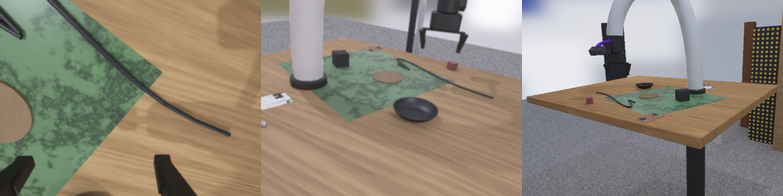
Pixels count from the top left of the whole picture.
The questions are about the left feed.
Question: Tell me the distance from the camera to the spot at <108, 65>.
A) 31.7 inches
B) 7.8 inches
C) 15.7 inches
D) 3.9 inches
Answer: B

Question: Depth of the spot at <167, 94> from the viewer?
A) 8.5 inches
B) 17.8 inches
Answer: A

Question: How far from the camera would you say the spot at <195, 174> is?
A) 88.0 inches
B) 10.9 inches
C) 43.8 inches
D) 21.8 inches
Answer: B

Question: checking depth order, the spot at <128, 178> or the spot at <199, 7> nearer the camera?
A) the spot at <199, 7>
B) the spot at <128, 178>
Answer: A

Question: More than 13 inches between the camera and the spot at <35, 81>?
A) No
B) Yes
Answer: A

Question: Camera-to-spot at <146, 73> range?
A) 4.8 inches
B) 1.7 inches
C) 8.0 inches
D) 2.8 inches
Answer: C

